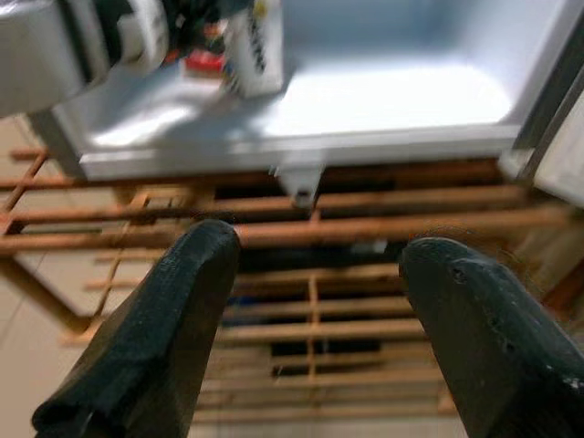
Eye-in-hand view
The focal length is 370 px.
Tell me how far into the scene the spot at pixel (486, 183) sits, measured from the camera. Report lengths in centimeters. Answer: 32.2
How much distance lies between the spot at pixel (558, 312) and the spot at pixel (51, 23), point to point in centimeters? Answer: 54.8
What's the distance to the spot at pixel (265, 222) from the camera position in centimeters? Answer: 30.8
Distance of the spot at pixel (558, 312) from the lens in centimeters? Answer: 44.2
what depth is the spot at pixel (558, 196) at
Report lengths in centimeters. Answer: 29.1
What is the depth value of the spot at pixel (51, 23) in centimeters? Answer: 16.1
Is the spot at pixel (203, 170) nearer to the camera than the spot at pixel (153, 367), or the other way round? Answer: spot at pixel (153, 367)
